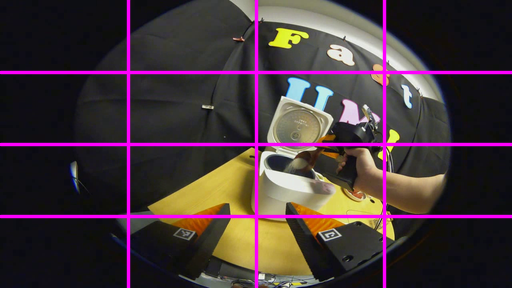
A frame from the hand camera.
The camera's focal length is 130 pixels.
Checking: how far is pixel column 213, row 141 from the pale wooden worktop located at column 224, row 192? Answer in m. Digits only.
0.644

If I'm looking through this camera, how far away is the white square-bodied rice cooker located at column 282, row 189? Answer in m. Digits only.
0.282

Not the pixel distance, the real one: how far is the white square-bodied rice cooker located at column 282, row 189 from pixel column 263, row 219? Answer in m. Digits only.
0.166

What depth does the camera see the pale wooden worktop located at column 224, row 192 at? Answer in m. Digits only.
0.417

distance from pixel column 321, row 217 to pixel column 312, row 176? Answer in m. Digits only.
0.378

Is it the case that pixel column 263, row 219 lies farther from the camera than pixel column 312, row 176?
No

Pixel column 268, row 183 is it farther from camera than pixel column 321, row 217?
Yes

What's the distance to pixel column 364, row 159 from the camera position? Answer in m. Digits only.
0.194

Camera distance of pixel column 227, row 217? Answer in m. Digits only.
0.133

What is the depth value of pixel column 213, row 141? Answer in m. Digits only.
0.974

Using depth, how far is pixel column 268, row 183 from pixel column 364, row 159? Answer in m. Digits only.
0.231

